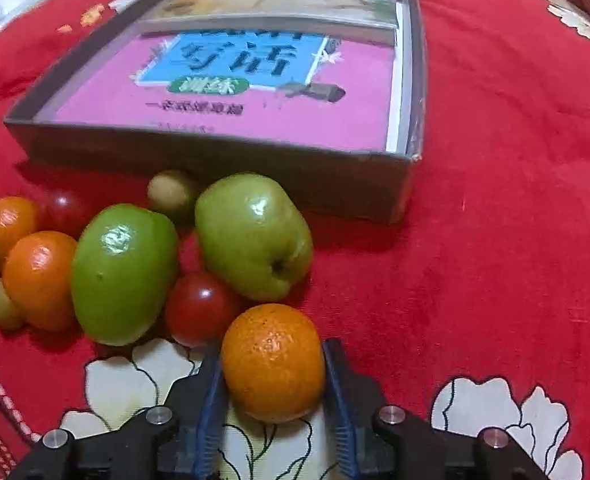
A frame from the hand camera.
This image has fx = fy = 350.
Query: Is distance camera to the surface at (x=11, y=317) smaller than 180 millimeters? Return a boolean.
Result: true
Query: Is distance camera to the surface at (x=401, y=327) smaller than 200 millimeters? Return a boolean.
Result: true
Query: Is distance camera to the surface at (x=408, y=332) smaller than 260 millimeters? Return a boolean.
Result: true
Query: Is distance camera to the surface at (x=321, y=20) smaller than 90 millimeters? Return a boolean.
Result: false
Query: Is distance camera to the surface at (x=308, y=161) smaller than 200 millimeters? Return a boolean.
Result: true
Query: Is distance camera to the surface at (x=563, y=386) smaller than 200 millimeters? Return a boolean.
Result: true
